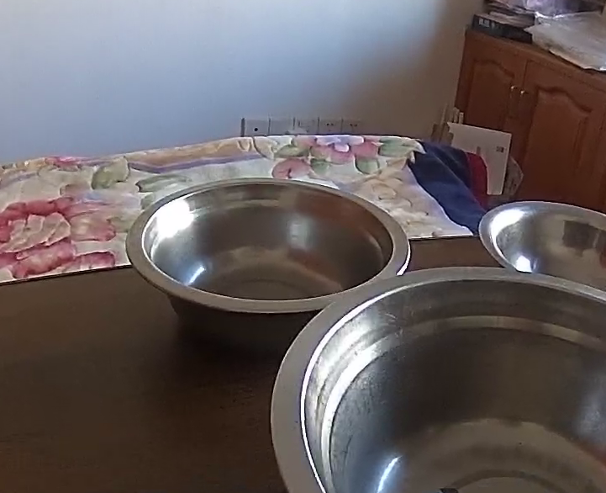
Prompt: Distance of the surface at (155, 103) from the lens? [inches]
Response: roughly 74.8 in

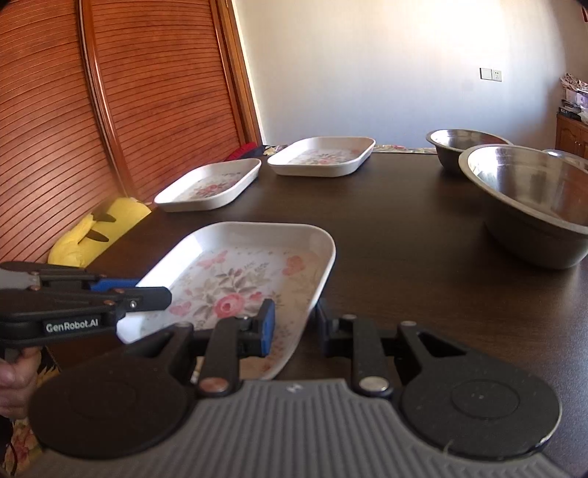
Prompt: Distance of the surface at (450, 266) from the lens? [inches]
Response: roughly 6.6 in

